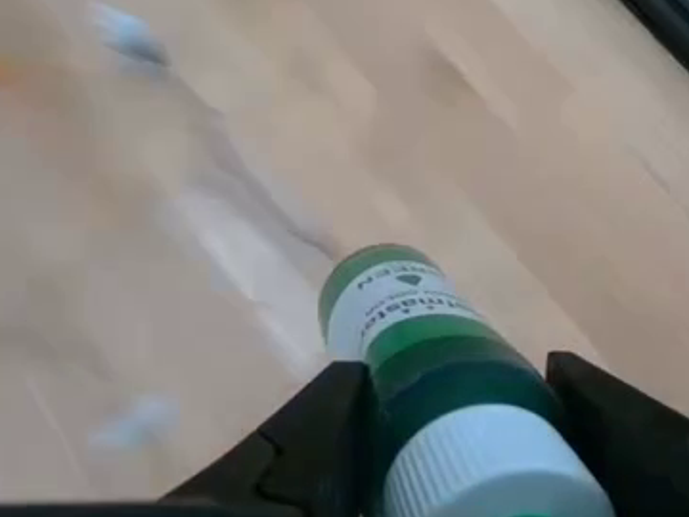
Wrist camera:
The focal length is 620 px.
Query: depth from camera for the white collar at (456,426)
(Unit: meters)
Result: 0.075 meters
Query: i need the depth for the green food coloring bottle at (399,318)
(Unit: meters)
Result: 0.104 meters
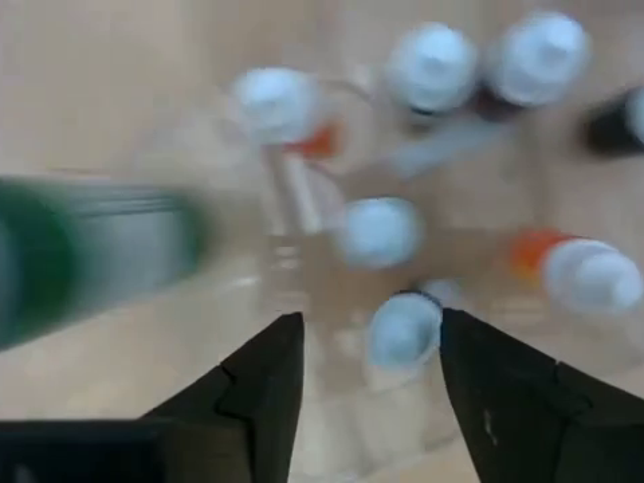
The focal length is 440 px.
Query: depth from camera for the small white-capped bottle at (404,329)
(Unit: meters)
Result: 0.119 meters
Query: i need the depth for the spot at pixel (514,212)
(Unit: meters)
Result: 0.139 meters
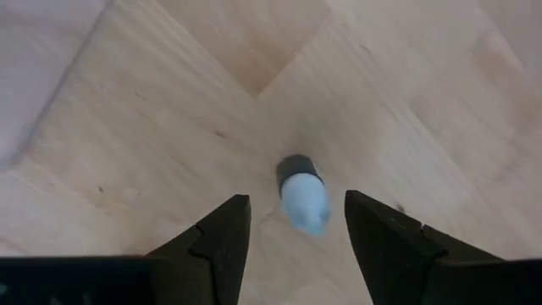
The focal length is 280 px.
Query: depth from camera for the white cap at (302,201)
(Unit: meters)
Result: 0.116 meters
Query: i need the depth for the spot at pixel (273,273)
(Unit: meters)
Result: 0.150 meters
